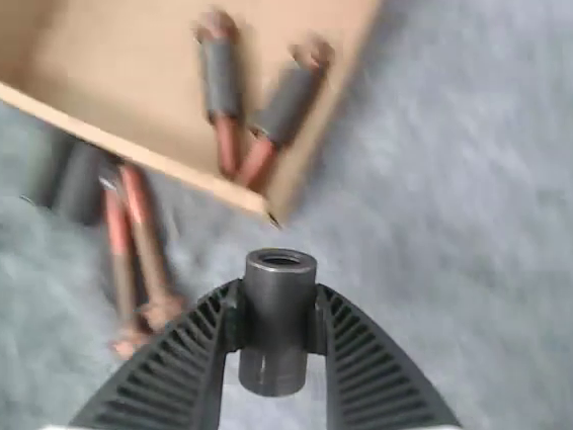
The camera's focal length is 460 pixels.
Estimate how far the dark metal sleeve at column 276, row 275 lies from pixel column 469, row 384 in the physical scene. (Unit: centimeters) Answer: approx. 11.4 cm
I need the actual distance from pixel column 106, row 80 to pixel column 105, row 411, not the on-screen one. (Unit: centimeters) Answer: approx. 19.2 cm
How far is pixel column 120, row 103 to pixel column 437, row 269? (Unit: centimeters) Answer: approx. 16.9 cm
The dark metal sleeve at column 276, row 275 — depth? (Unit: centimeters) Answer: approx. 11.2 cm
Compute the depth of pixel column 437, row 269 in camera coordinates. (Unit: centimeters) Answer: approx. 19.1 cm
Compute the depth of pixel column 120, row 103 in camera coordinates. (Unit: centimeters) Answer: approx. 22.9 cm
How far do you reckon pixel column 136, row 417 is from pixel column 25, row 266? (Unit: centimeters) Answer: approx. 16.7 cm
